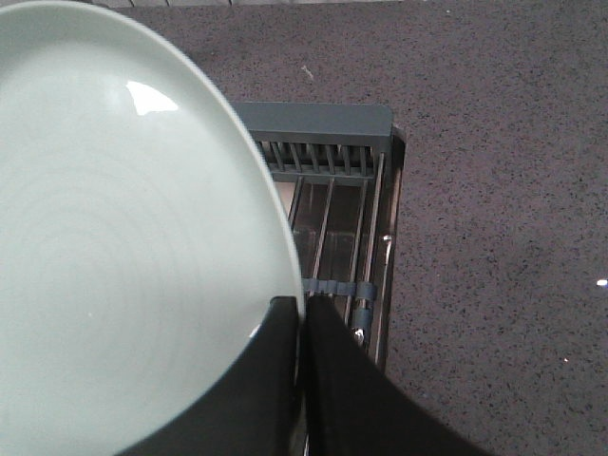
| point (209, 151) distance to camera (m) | 0.14 |
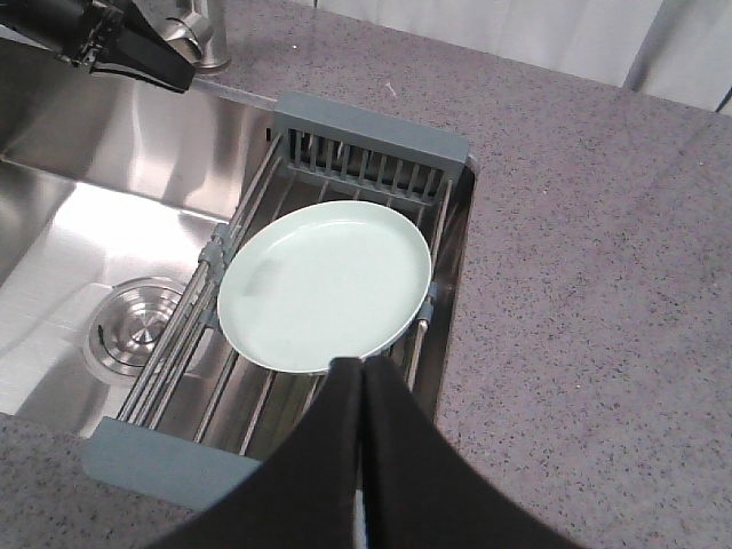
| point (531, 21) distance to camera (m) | 0.62 |
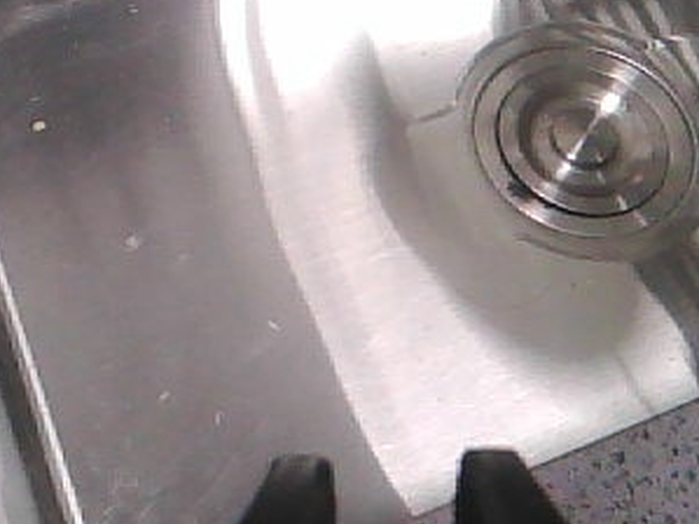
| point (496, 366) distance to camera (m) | 0.49 |
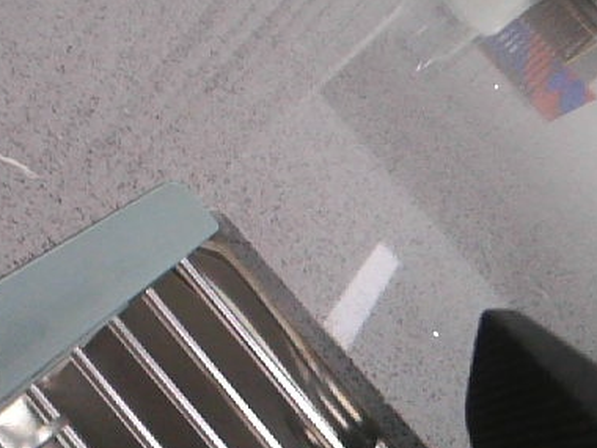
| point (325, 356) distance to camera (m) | 0.43 |
